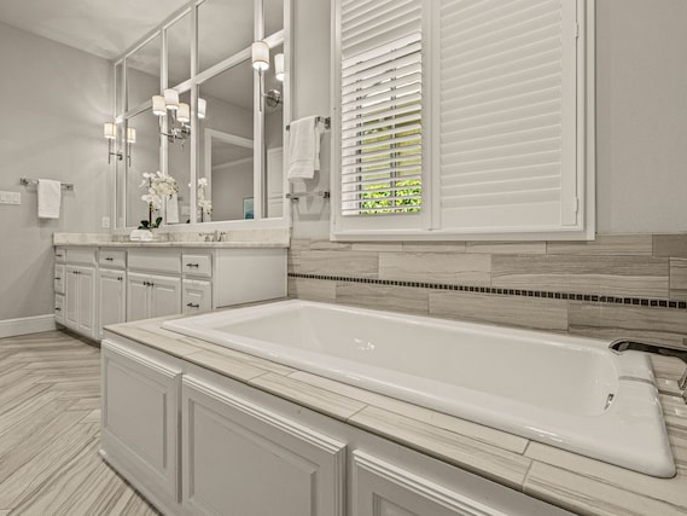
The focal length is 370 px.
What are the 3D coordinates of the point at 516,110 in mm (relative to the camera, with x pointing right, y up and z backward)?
(727, 618, -1517)

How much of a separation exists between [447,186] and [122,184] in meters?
3.84

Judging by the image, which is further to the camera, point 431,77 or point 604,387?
point 431,77

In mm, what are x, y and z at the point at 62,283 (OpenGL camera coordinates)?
(-2685, -243, -3645)

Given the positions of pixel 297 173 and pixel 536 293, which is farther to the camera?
pixel 297 173

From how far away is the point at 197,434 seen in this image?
1.08 meters

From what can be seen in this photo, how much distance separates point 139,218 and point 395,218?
322cm

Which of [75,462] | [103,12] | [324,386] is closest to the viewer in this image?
[324,386]

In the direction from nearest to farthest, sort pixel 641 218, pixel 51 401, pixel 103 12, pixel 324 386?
1. pixel 324 386
2. pixel 641 218
3. pixel 51 401
4. pixel 103 12

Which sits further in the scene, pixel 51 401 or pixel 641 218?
pixel 51 401

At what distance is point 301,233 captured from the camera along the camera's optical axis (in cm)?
242

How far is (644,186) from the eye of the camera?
1.27m

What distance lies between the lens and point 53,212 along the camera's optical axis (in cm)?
376

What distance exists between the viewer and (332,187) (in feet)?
7.24

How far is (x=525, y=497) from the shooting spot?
533 mm

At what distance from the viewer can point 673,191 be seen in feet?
4.04

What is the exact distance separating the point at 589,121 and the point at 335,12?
1.59 meters

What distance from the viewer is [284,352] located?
3.57 feet

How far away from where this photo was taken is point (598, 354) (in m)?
1.13

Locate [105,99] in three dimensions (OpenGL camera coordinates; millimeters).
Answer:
(-2651, 1769, -4238)

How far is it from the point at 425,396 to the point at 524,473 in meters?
0.25

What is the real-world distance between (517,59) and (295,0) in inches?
65.2

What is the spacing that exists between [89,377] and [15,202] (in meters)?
2.22
